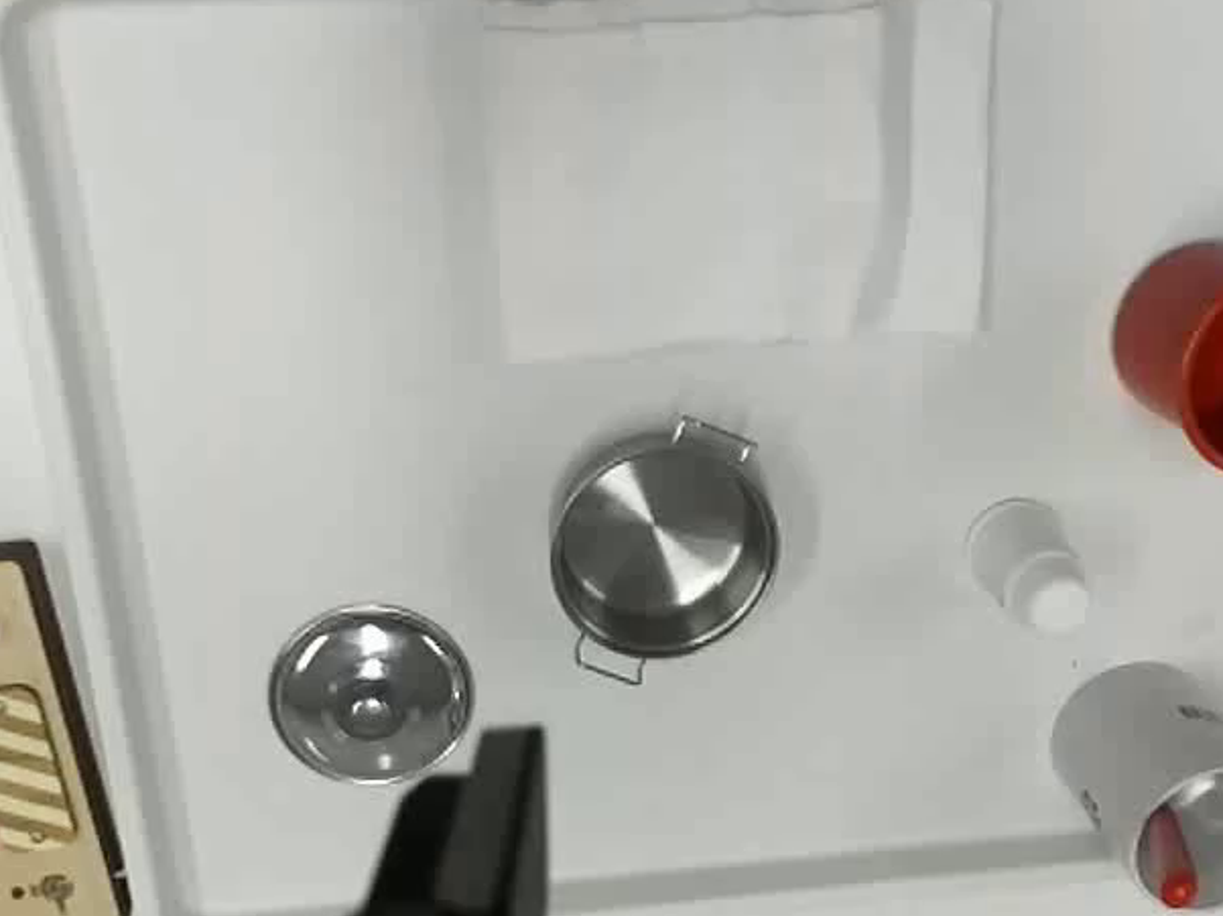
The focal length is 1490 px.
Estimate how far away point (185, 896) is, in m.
0.720
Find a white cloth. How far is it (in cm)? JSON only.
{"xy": [738, 116], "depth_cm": 59.6}
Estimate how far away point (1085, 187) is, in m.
0.635
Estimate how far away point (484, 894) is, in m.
0.123
